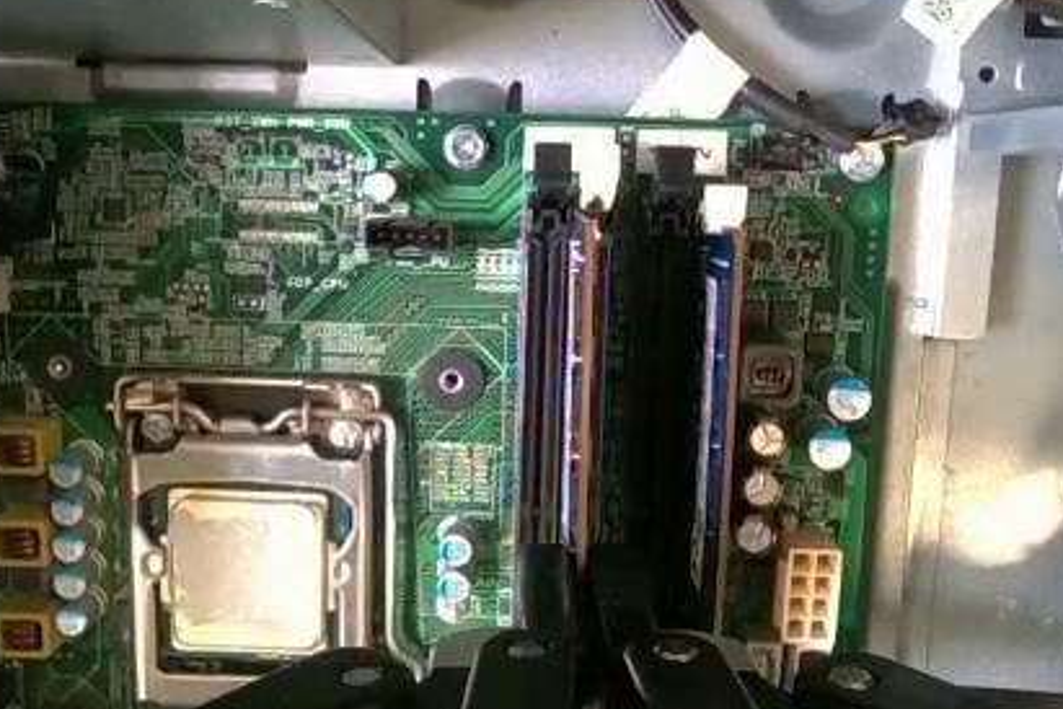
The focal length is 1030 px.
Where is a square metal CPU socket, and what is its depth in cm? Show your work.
Pixel: (249, 567)
Edge pixels: (169, 571), (329, 571)
Apparent span = 329 - 169 = 160 px
True span ≈ 3.1 cm
Depth = focal length · true span / apparent span = 1030 · 3.1 / 160 = 20.0 cm
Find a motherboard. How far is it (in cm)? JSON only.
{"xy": [94, 412], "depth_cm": 19.5}
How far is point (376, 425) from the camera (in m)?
0.193
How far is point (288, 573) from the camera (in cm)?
19.4
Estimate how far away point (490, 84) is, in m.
0.194
